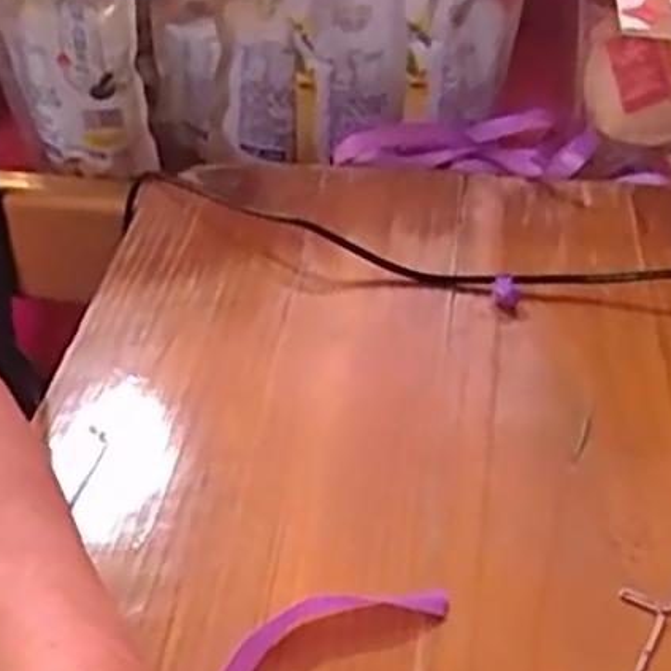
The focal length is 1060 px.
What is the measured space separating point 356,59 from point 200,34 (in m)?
0.08

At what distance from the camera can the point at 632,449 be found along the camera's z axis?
0.35 metres

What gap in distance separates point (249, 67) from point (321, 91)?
3.8 cm

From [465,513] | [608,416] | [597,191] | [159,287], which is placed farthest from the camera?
[597,191]

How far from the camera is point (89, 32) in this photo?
1.794 feet

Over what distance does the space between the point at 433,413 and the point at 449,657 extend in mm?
102

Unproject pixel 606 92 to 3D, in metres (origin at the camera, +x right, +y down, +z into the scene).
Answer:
(0.133, -0.119, 0.522)

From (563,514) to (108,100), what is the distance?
0.35m

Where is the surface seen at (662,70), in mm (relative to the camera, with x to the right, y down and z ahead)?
(157, -127, 512)

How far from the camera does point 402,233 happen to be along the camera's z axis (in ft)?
1.55

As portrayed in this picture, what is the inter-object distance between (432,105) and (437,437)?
0.827 feet

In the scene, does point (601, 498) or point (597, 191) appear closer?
point (601, 498)

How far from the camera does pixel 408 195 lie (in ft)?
1.63

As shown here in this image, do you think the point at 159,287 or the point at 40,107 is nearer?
the point at 159,287

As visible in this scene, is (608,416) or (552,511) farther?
(608,416)

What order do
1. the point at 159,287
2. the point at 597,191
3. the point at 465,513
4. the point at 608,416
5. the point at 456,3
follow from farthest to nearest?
the point at 456,3 > the point at 597,191 > the point at 159,287 > the point at 608,416 > the point at 465,513

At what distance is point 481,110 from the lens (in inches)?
22.04

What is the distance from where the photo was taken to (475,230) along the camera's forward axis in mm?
474

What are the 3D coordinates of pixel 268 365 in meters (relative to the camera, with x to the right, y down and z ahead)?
(-0.024, 0.011, 0.388)

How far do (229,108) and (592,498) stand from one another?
0.32 meters

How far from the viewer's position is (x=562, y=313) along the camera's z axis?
41.4 cm

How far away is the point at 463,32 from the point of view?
54.9cm

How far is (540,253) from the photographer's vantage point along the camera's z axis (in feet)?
1.48
